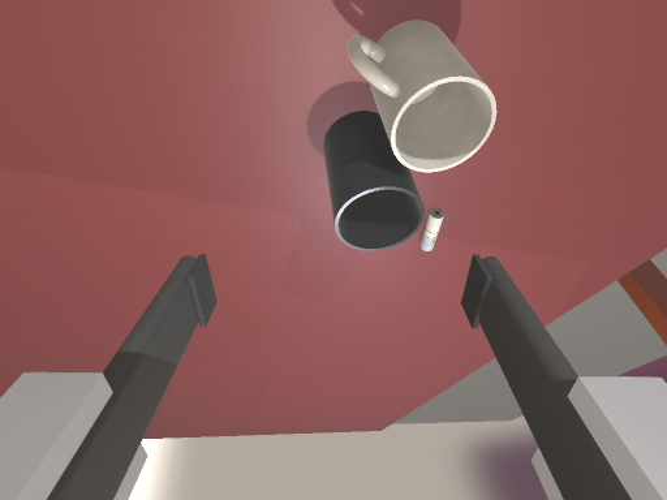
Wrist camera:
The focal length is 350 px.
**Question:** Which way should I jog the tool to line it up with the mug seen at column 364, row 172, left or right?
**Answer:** right

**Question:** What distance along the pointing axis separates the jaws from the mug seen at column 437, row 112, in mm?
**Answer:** 219 millimetres

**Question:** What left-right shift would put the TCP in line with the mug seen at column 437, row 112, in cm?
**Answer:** right: 8.6 centimetres

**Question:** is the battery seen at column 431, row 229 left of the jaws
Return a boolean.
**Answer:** false

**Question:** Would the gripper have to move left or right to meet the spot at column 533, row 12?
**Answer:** right

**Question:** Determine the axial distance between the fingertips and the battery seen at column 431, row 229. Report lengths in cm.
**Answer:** 29.2 centimetres

